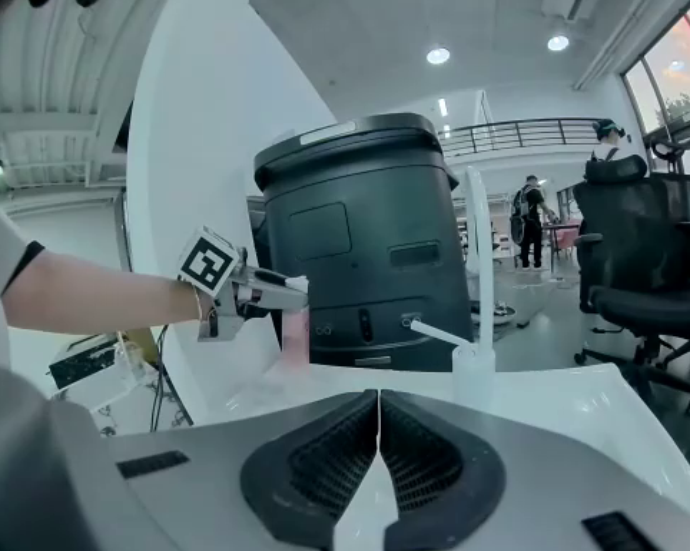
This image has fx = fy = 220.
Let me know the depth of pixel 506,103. around 354.1 cm
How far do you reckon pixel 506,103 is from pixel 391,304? around 640.5 cm
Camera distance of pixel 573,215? around 282.2 cm
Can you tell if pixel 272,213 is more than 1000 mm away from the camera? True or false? false
